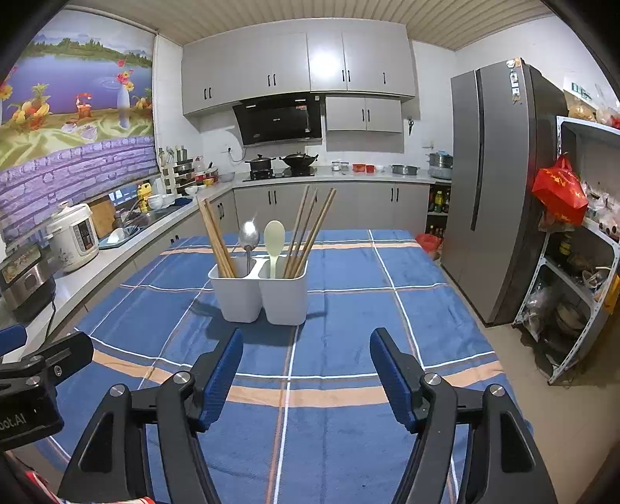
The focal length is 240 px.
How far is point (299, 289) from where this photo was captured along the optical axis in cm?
34.3

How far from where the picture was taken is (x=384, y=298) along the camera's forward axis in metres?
0.43

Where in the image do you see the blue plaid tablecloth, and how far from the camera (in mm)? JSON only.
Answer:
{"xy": [349, 271], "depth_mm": 521}

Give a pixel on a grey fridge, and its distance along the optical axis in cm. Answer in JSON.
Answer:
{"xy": [500, 186], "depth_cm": 103.4}

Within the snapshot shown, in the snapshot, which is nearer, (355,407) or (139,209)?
(355,407)

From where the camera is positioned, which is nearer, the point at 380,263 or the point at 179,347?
the point at 179,347

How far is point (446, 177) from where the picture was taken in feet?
6.79

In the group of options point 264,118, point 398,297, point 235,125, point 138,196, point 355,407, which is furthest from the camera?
point 235,125

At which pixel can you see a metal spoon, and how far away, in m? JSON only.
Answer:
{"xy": [248, 237], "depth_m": 0.395}

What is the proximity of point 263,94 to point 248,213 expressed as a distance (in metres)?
1.24

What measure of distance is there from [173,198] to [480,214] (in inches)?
93.05

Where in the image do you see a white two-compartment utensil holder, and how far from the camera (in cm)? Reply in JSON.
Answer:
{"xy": [264, 297], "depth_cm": 35.1}

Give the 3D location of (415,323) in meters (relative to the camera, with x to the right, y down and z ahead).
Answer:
(0.181, 0.092, 0.357)

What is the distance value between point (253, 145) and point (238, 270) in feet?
8.33

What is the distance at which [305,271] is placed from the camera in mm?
346

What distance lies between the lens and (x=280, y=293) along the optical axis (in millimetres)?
343

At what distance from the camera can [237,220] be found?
2.34 meters

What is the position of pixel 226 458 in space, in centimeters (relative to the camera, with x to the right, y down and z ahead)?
(-8.7, 20.6, 18.6)

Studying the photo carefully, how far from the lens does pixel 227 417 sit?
235 mm

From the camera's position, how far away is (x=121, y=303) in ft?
1.42

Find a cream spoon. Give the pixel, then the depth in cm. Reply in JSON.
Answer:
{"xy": [274, 240], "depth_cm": 38.6}

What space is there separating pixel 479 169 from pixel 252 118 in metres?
2.18

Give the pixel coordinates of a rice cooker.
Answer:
(74, 237)
